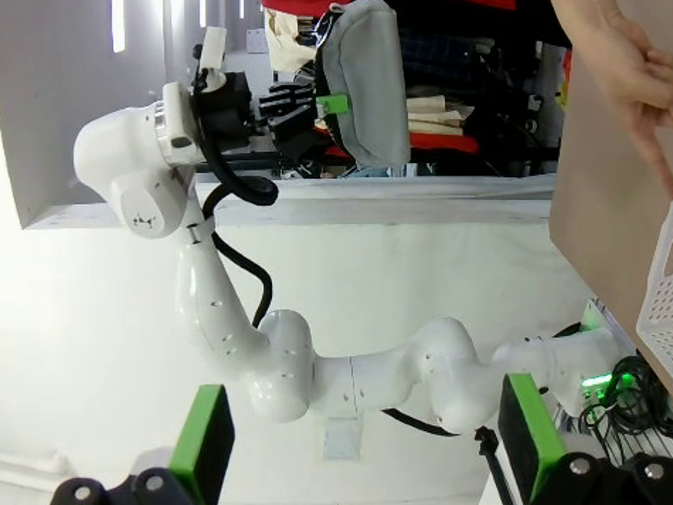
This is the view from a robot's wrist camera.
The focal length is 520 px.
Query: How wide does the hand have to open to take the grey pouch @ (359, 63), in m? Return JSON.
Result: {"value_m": 0.102}
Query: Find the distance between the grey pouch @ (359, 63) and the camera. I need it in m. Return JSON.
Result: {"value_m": 0.566}
